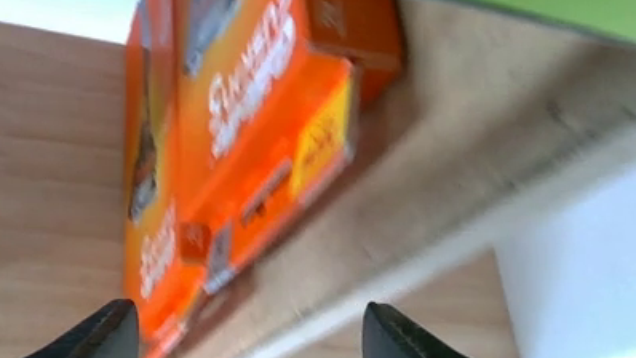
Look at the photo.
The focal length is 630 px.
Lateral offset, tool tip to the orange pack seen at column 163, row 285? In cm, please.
Left 3.0 centimeters
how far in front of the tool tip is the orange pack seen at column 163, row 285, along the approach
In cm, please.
Approx. 5.5 centimeters
